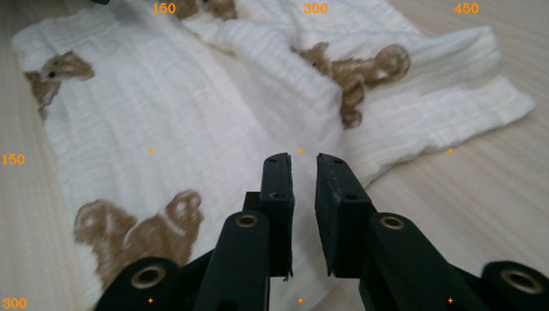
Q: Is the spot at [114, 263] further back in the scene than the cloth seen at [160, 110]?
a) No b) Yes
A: a) No
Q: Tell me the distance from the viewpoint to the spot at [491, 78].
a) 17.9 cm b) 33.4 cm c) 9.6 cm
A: a) 17.9 cm
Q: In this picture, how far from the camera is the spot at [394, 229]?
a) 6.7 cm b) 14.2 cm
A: a) 6.7 cm
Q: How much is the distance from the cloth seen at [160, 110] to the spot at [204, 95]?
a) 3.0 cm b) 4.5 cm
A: a) 3.0 cm
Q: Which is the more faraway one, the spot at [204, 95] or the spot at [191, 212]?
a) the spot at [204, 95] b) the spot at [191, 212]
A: a) the spot at [204, 95]
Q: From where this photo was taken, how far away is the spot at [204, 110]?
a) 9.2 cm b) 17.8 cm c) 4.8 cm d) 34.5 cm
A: b) 17.8 cm
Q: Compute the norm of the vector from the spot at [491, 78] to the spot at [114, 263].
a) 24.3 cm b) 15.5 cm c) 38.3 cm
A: a) 24.3 cm
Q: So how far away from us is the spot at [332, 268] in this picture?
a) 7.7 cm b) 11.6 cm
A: a) 7.7 cm
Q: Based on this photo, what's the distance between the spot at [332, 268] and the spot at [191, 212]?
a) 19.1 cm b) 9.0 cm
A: b) 9.0 cm
